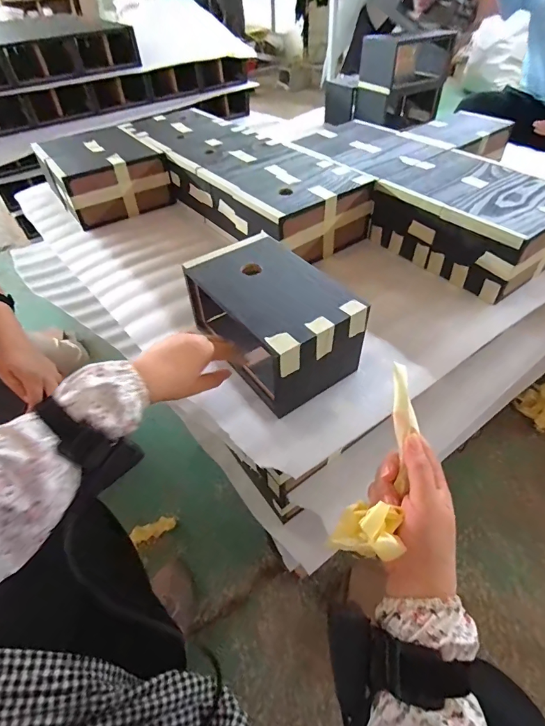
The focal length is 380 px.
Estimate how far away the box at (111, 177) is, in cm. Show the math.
Endpoints: (52, 187), (161, 155)
Real size ≈ 26.5 cm
Size in the image = √((161 - 52)² + (187 - 155)²) = 114 px
Depth = focal length · real size / size in the image = 380 · 26.5 / 114 = 88.3 cm
